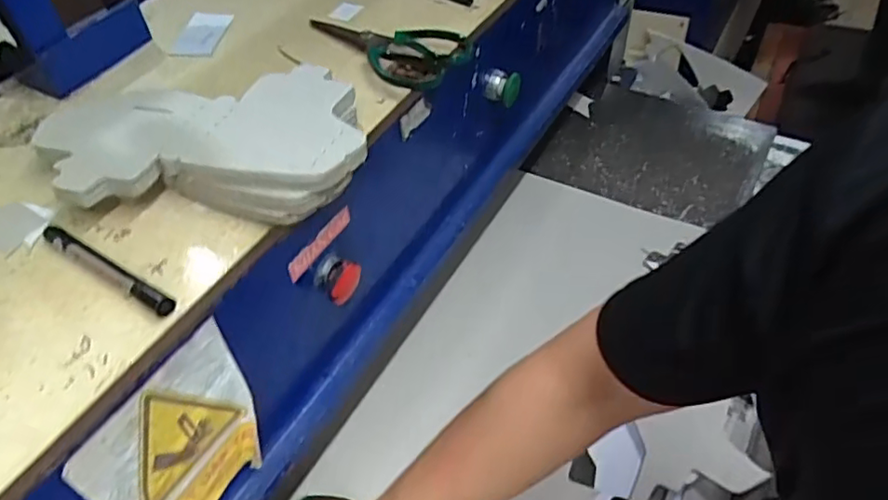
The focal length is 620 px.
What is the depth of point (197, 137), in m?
0.493
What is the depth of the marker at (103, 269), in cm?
45.7
